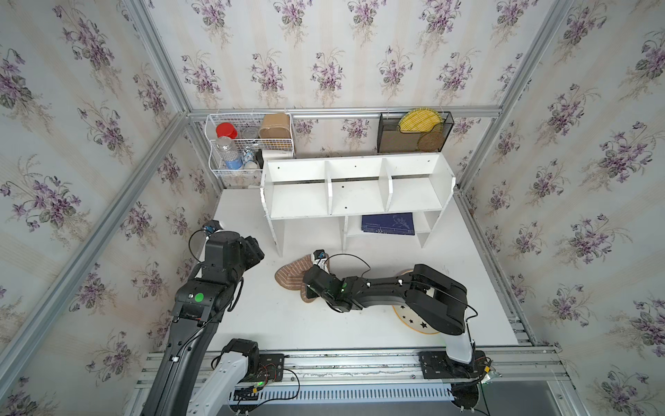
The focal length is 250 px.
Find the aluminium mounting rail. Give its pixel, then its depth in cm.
(533, 366), 75.8 cm
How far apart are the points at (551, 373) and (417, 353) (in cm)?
38.4
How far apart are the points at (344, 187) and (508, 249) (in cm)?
69.7
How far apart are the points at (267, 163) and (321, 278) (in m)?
0.394
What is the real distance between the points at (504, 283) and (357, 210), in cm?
66.3
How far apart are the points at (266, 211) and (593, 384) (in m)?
1.012
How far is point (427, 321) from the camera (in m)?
0.509
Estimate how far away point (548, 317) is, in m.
0.812
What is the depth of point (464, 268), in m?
0.962
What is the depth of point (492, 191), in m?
1.082
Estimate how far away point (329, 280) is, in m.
0.692
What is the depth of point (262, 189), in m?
0.726
